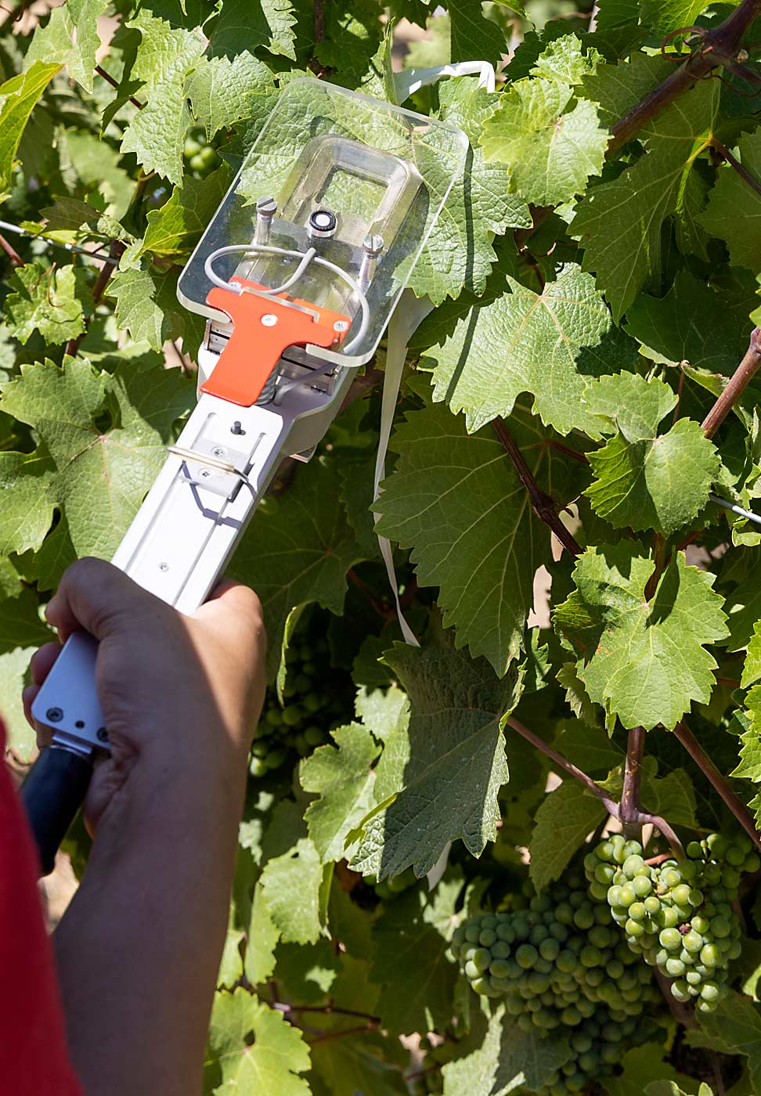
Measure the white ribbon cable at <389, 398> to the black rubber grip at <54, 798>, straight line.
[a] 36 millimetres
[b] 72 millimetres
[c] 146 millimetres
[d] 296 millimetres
[d] 296 millimetres
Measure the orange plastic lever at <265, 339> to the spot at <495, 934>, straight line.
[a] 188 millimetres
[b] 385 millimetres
[b] 385 millimetres
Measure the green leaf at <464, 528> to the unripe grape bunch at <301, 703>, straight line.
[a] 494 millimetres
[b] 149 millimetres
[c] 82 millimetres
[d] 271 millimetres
[d] 271 millimetres
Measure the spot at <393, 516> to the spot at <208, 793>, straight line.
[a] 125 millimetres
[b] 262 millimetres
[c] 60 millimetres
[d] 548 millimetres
[b] 262 millimetres
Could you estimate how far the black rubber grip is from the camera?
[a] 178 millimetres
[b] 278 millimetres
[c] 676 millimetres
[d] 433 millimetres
[c] 676 millimetres
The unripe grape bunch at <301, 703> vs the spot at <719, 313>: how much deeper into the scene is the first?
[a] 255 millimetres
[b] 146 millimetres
[a] 255 millimetres
